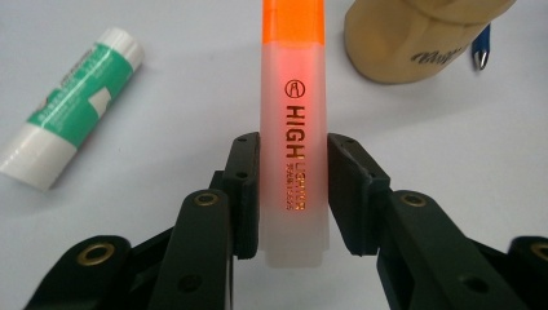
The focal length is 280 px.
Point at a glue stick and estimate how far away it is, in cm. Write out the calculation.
Location: (36, 155)
Edge pixels: (18, 178), (131, 38)
Span in the image = √((131 - 18)² + (178 - 38)²) = 180 px
Real span ≈ 9.3 cm
Depth = focal length · real span / span in the image = 280 · 9.3 / 180 = 14.5 cm
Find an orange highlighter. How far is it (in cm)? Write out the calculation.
Location: (294, 132)
Edge pixels: (260, 133), (326, 133)
Span in the image = 326 - 260 = 66 px
Real span ≈ 2.2 cm
Depth = focal length · real span / span in the image = 280 · 2.2 / 66 = 9.3 cm
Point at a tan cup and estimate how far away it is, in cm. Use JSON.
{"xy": [407, 35], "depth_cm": 16.5}
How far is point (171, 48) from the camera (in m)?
0.191
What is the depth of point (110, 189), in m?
0.152
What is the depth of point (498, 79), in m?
0.231
